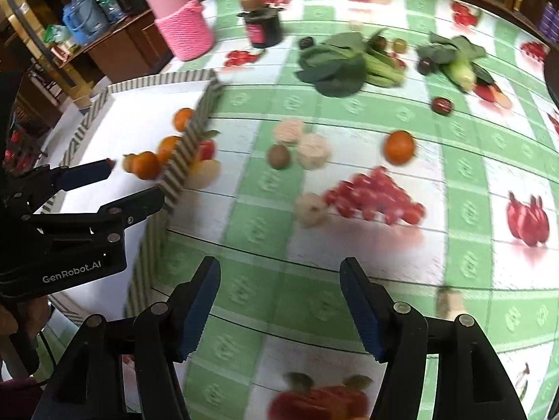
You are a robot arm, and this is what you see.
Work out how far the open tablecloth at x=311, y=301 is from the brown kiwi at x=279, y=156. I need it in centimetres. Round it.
Around 12 centimeters.
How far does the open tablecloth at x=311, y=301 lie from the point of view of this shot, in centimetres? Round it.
Around 17 centimeters.
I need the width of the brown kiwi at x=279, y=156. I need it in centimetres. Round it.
Around 2 centimeters.
